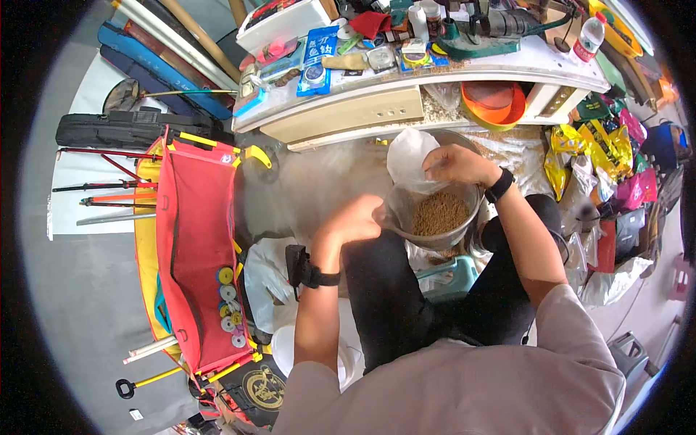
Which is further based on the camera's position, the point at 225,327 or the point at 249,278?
the point at 249,278

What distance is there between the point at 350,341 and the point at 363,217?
492mm

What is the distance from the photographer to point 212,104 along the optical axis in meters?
1.010

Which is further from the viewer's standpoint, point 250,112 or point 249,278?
point 249,278

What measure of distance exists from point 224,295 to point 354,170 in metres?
0.746

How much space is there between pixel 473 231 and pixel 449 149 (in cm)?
50.6

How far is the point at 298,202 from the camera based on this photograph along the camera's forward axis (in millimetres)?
1038

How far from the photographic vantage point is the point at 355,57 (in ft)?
1.576

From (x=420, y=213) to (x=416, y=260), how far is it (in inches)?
18.03

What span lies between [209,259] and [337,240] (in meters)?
0.612

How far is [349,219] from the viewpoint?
344 mm

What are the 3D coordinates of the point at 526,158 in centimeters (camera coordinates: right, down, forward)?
(68.0, -22.2, 70.2)

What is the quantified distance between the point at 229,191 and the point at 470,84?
98.5 centimetres

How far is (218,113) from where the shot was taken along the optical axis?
3.445 feet

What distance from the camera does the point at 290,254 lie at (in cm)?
35.5

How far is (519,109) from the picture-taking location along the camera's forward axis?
1.888ft

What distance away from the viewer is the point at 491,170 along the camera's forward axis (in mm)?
295

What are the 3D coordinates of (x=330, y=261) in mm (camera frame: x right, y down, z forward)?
(-45, 73, 326)

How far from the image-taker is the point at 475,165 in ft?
1.007

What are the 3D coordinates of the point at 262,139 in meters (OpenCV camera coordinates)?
(-0.570, -0.431, 1.158)
